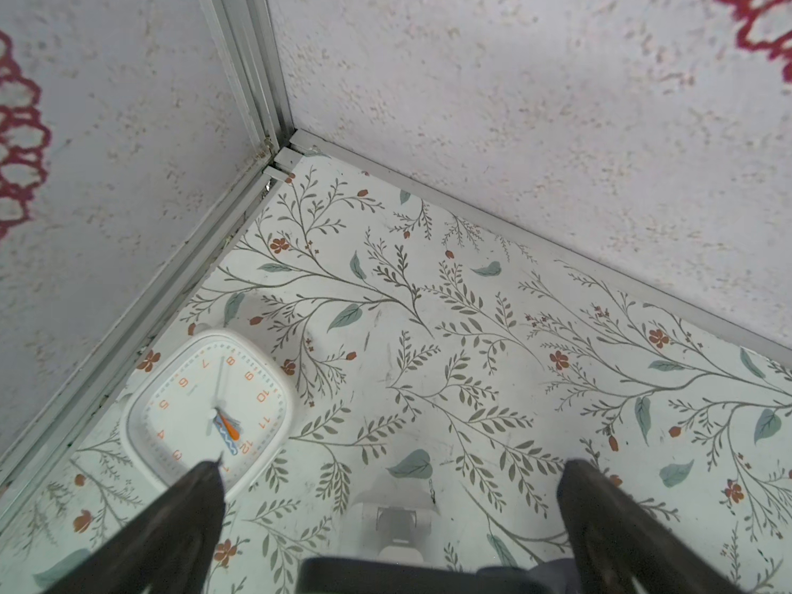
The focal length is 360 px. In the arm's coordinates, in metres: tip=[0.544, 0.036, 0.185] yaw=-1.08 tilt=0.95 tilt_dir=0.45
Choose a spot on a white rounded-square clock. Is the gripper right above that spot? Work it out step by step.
White rounded-square clock: pixel (207, 404)
Spot straight below the gripper: (391, 476)
Error right in the picture ≈ -0.121 m
Error up in the picture ≈ 0.041 m
Picture right, in the arm's axes = (cos(yaw), sin(yaw)) = (cos(-1.08), sin(-1.08)) = (0.471, -0.882)
Picture up, in the arm's axes = (-sin(yaw), cos(yaw)) = (0.882, 0.471)
Move = error right × picture right + error up × picture up = -0.121 × (0.471, -0.882) + 0.041 × (0.882, 0.471) = (-0.021, 0.126) m
Goal = tip + move = (0.544, 0.036) + (-0.021, 0.126) = (0.523, 0.162) m
Distance to move = √((-0.021)² + 0.126²) = 0.128 m
Lined up (within 0.02 m)? 0.128 ≥ 0.02, so no
